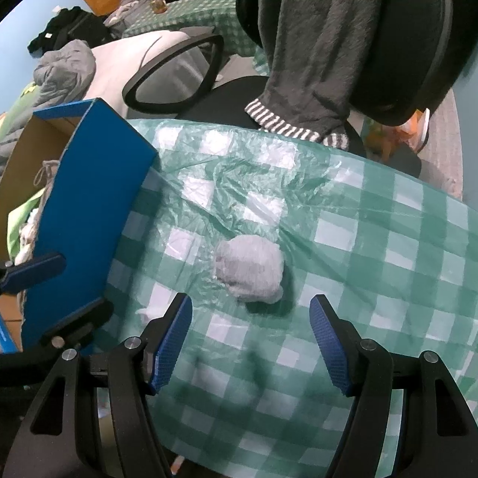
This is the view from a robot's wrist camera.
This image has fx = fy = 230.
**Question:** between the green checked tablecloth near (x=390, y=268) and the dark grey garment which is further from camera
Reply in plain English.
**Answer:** The dark grey garment, by depth.

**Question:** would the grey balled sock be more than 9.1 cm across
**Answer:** No

